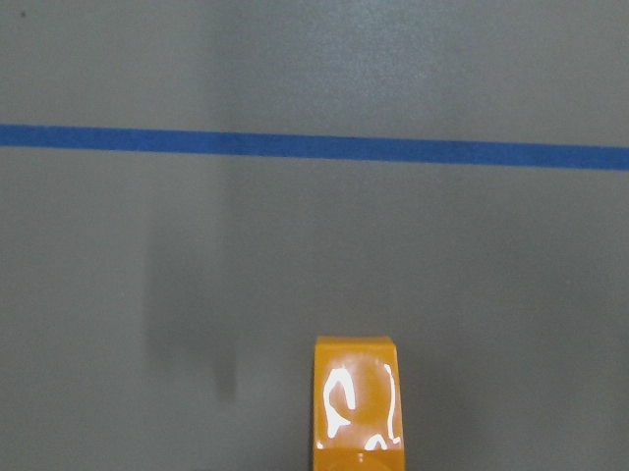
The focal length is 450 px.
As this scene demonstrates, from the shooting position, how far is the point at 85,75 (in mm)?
205

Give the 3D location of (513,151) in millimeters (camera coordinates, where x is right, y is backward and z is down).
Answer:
(85, -195, -35)

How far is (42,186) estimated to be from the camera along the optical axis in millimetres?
203

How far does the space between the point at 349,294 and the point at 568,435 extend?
4.21 inches

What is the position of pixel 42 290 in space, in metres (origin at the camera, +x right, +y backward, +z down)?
(-0.120, -0.200, 0.025)

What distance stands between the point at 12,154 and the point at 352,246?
0.16 m

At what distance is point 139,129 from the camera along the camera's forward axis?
0.20 m

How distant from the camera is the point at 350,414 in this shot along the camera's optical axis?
157 millimetres

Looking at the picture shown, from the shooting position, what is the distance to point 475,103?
0.20m

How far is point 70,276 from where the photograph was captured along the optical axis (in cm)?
20.0

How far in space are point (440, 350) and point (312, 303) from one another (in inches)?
2.27

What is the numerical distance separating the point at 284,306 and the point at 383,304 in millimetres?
42

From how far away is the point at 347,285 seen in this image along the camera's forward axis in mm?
194

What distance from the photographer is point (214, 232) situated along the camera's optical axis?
0.20 meters

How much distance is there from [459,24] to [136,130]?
150 millimetres

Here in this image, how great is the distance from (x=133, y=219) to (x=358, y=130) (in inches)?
4.18

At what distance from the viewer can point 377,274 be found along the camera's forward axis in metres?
0.19

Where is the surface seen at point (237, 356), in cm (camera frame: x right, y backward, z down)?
(-3.3, -19.4, 5.3)
